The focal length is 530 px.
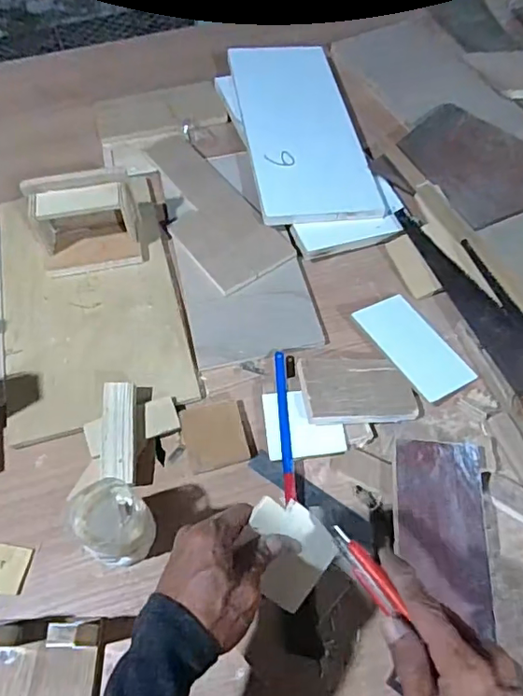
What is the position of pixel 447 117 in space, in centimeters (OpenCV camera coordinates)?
(29.9, -37.1, 85.0)

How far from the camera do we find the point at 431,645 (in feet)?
1.05

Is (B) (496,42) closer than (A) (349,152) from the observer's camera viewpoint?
No

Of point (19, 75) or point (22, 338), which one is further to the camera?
point (19, 75)

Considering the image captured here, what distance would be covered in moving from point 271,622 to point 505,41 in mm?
1089

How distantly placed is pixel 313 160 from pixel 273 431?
1.404 ft

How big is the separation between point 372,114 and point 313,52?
168mm

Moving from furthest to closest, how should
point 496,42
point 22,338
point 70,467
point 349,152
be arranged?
point 496,42
point 349,152
point 22,338
point 70,467

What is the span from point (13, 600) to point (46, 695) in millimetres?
94

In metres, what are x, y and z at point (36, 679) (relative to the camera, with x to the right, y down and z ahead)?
(-0.205, 0.303, 0.484)

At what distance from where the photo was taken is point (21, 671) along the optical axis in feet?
1.60

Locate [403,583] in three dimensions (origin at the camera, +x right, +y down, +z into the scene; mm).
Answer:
(95, 157, 354)

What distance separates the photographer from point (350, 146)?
0.82m

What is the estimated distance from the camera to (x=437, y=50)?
3.313ft

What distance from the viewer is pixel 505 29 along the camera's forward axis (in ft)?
3.42

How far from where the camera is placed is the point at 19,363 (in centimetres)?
65.3

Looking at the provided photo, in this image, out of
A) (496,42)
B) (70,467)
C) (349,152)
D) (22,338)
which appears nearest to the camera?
(70,467)

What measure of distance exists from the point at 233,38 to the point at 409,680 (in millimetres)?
1097

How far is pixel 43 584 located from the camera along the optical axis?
0.53m

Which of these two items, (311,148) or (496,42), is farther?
(496,42)

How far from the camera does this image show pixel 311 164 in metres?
0.79

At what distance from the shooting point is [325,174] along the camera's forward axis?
782mm

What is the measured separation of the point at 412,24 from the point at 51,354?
935 millimetres
